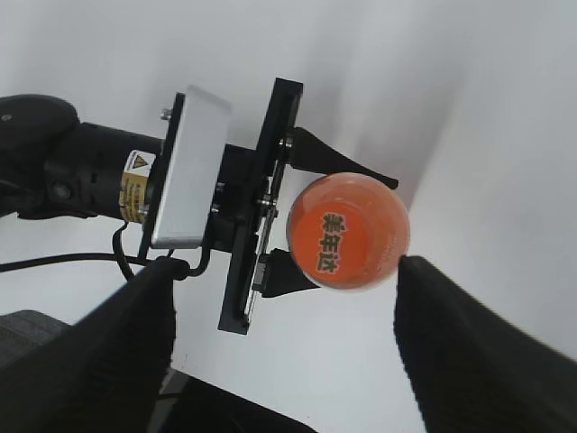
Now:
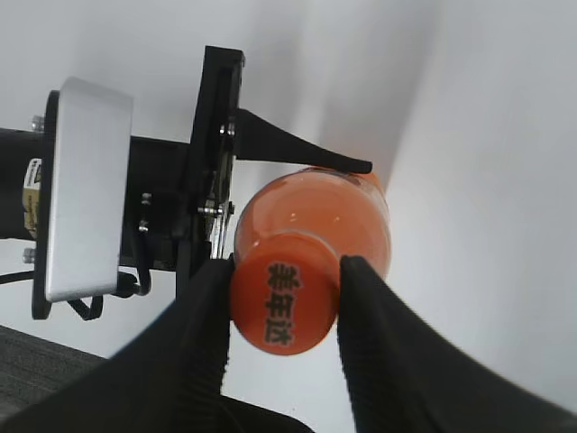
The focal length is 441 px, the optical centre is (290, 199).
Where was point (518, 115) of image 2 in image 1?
[527, 163]
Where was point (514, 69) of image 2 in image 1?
[524, 124]
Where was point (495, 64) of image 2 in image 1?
[508, 118]
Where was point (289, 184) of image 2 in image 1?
[337, 180]
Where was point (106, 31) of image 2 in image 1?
[181, 64]
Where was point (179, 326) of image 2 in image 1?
on the gripper
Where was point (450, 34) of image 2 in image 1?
[471, 90]
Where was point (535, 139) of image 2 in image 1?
[540, 184]
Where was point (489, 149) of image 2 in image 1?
[500, 189]
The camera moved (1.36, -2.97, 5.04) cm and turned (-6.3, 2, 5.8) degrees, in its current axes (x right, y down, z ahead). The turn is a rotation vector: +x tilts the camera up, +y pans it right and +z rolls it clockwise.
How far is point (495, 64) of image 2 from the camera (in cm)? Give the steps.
Match in image 1: (508, 118)
Lens distortion: small
With the camera's turn undone = (508, 118) rotated by (6.3, -2, -5.8) degrees = (483, 47)
Parallax in y = 47 - 64 = -17 px
Pixels from centre = 47 - 199 = -152 px
Depth = (focal length * move down - pixels from centre * move ahead) / parallax = (441 * (-2.97) - (-152) * 5.04) / (-17) = (-1309.77 - (-766.08)) / (-17) = -543.69 / (-17) = 32.0 cm
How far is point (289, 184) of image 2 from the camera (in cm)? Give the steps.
Match in image 1: (337, 180)
Lens distortion: small
With the camera's turn undone = (337, 180) rotated by (6.3, -2, -5.8) degrees = (317, 127)
Parallax in y = 127 - 184 = -57 px
Pixels from centre = 127 - 199 = -72 px
Depth = (focal length * move down - pixels from centre * move ahead) / parallax = (441 * (-2.97) - (-72) * 5.04) / (-57) = (-1309.77 - (-362.88)) / (-57) = -946.89 / (-57) = 16.6 cm
